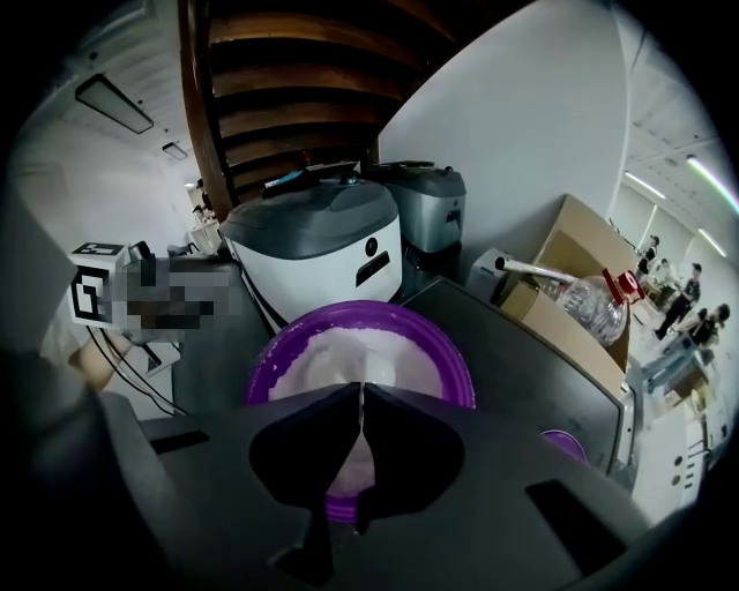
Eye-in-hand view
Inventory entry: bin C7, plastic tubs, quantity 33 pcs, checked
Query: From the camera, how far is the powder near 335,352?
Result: 155 millimeters
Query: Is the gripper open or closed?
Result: The gripper looks closed, with its tips together.
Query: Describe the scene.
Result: A gripper reaches over a purple tub of white powdery material on a dark surface. Two rice-cooker-like appliances stand behind it beneath wooden stairs, and a cardboard box holding a clear plastic bottle is to the right. Several people are in the bright room in the background.
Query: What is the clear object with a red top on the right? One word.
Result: Bottle
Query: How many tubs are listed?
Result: The entry lists 33 pcs.
